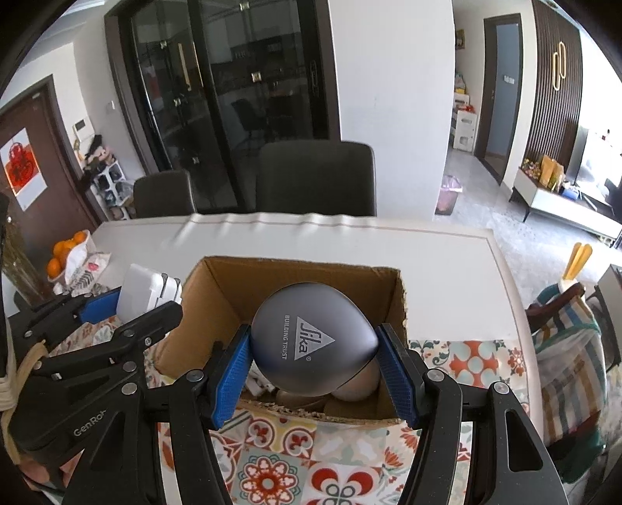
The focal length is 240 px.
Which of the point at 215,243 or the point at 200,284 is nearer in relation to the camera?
the point at 200,284

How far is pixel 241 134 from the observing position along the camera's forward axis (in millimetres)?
1328

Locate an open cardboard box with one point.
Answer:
(229,287)

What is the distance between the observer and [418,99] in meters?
0.897

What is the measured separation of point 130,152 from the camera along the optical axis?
1.341 meters

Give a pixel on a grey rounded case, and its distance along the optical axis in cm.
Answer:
(313, 345), 9.4 cm

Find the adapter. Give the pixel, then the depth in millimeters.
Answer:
[143,291], 124 millimeters

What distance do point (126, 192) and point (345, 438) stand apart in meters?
2.202

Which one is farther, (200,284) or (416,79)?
(416,79)

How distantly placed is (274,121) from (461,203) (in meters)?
1.657

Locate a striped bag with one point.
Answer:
(572, 368)

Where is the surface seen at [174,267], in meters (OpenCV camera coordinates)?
(-0.331, 0.000, 0.496)

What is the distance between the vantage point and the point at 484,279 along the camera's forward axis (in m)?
0.384

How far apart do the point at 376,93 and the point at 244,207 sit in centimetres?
125.7

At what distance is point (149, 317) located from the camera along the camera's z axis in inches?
4.47

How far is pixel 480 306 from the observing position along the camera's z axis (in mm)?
348

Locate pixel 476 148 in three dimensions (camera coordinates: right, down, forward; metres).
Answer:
(2.258, -1.659, 2.481)

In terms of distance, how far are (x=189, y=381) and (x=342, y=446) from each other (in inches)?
10.51

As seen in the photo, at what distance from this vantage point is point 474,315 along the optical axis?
0.339 meters

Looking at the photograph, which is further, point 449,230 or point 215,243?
point 215,243

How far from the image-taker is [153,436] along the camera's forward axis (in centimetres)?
5.2

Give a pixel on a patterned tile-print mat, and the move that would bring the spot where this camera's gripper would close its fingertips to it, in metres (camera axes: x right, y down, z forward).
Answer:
(466, 361), offset (0.229, 0.106, 0.161)
